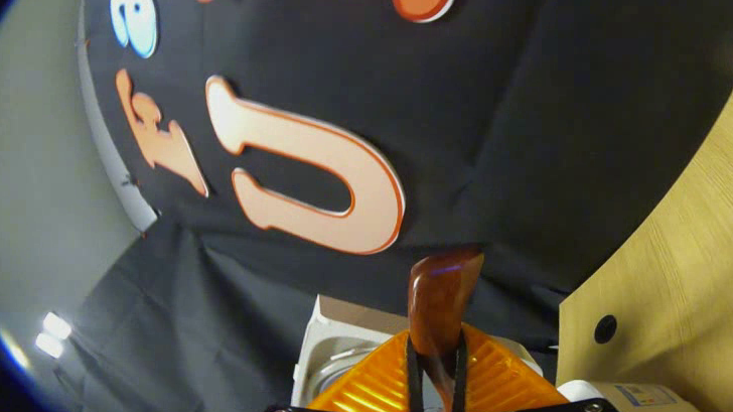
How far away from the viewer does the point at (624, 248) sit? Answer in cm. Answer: 40.0 cm
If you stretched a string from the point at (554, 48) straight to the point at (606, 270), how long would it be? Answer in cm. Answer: 42.6 cm
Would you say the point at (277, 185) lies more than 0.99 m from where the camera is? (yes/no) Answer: no
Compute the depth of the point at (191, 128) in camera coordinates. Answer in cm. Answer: 47.5 cm
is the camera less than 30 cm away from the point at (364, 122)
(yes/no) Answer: no
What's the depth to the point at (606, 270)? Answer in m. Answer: 0.430 m
